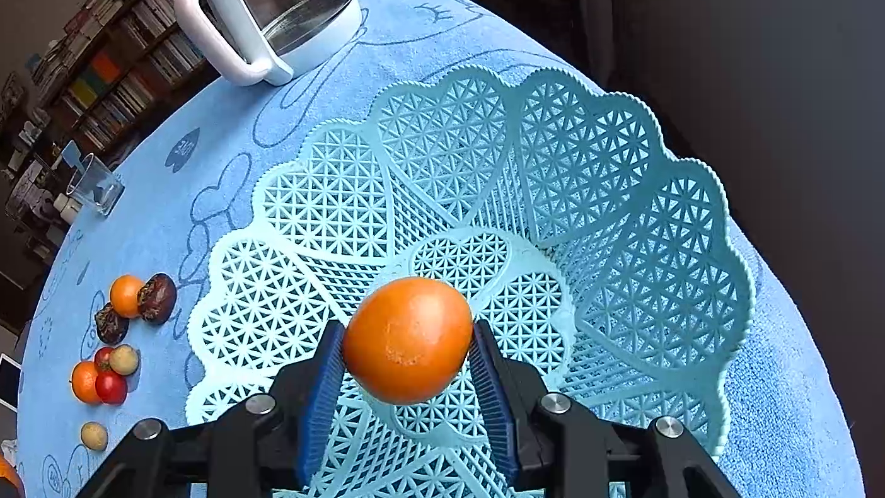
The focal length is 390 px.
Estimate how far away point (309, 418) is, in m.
0.074
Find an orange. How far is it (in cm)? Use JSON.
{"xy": [410, 331], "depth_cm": 10.3}
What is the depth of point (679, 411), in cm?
8.0
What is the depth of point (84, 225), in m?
0.473
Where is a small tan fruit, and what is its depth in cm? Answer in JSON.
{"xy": [98, 428], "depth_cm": 21.0}
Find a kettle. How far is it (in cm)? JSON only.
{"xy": [283, 7], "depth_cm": 32.4}
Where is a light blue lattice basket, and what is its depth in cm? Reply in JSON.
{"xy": [543, 195], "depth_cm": 16.6}
